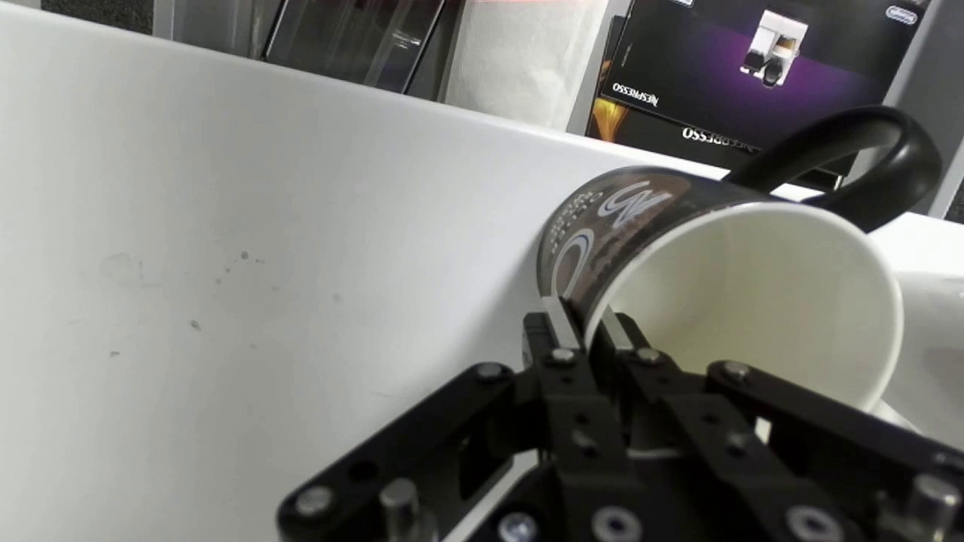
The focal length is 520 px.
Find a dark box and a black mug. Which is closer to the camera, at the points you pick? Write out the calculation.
Dark box: pixel (738, 66), depth ≈ 39.2 cm
Black mug: pixel (748, 275), depth ≈ 20.7 cm
Comparison: 20.7 < 39.2
Closer to the camera: black mug
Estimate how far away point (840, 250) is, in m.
0.164
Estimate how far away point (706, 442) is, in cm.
8.8
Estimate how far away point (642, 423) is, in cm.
11.5
